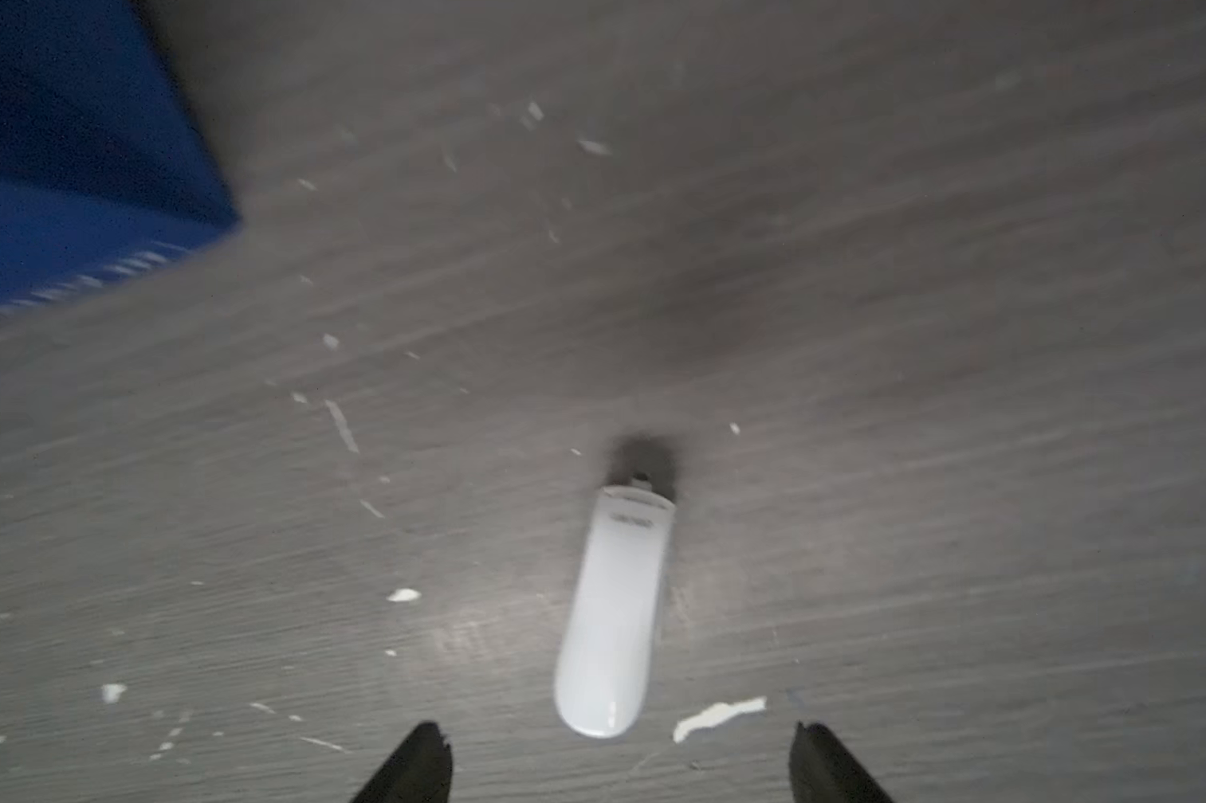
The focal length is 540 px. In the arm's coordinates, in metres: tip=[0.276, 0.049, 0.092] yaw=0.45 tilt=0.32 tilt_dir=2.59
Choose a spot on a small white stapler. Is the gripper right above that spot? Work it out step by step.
Small white stapler: pixel (614, 614)
Spot straight below the gripper: (681, 570)
Gap right in the image ≈ -0.014 m
Gap up in the image ≈ 0.000 m
Image right, in the arm's axes = (cos(yaw), sin(yaw)) = (cos(0.45), sin(0.45)) = (0.900, 0.435)
Image up, in the arm's axes = (-sin(yaw), cos(yaw)) = (-0.435, 0.900)
Move = gap right * image right + gap up * image up = -0.014 * (0.900, 0.435) + 0.000 * (-0.435, 0.900) = (-0.013, -0.006) m
New position = tip + move = (0.276, 0.049) + (-0.013, -0.006) = (0.263, 0.043) m
Length of the move = sqrt((-0.013)^2 + (-0.006)^2) = 0.014 m
Lined up (within 0.02 m)? 0.014 < 0.02, so yes
